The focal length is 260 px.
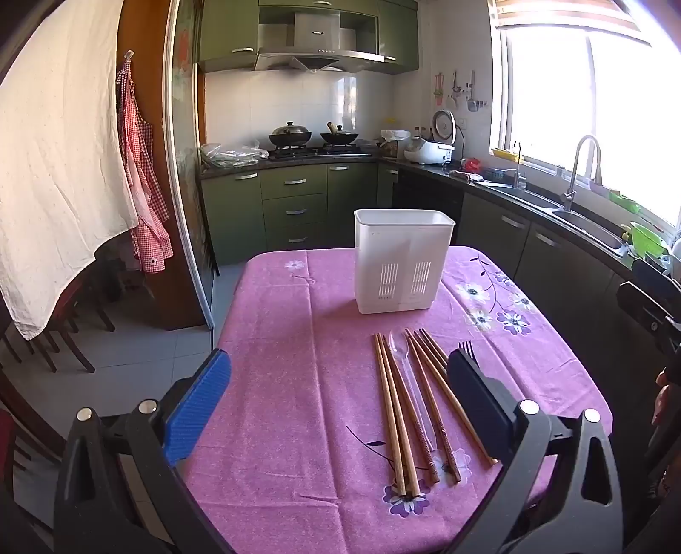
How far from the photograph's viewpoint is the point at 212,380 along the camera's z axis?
0.091 meters

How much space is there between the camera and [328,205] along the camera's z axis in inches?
74.05

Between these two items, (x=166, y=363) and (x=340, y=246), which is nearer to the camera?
(x=166, y=363)

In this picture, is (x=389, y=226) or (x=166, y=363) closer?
(x=389, y=226)

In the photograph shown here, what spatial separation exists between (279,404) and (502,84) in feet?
6.912

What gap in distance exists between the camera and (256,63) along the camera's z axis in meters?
1.389

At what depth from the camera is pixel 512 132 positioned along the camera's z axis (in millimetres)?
1295

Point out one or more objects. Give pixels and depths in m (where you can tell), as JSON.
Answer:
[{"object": "pink cloth", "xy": [298, 324], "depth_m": 0.404}, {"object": "black fork", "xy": [467, 350]}, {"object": "clear spoon", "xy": [400, 354]}, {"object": "table", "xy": [277, 384], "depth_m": 0.307}]

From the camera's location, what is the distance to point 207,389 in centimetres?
8.7

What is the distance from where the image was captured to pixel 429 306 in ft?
1.416

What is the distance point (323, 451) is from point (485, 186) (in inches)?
49.53

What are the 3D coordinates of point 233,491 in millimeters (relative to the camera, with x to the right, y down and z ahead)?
(-105, 213, 182)

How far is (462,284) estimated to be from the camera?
49.6cm

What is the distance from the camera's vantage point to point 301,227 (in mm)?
1905

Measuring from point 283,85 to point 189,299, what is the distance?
1.835 metres

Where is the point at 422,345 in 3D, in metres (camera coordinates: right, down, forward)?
(0.124, 0.097, 0.362)

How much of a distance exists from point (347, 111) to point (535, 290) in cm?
209.8

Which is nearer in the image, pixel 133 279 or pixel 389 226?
pixel 389 226
